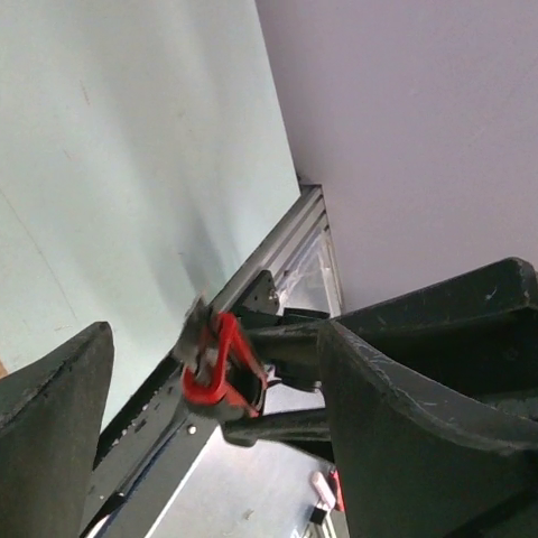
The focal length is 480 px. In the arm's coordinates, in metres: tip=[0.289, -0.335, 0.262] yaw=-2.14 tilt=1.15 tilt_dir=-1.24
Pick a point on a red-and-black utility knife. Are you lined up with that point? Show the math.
Red-and-black utility knife: at (223, 372)
Going straight down, the gripper lands at: (209, 326)
Gap right in the image ≈ 0.007 m
Gap up in the image ≈ -0.016 m
Image right, in the arm's axes = (cos(yaw), sin(yaw)) = (cos(-2.14), sin(-2.14)) = (-0.539, -0.842)
Image up, in the arm's axes = (-sin(yaw), cos(yaw)) = (0.842, -0.539)
Move = gap right * image right + gap up * image up = 0.007 * (-0.539, -0.842) + (-0.016) * (0.842, -0.539) = (-0.017, 0.003) m
Target = tip + move = (0.289, -0.335) + (-0.017, 0.003) = (0.272, -0.332) m
Length of the move = sqrt((-0.017)^2 + 0.003^2) = 0.017 m
Lined up (within 0.02 m)? 0.017 < 0.02, so yes
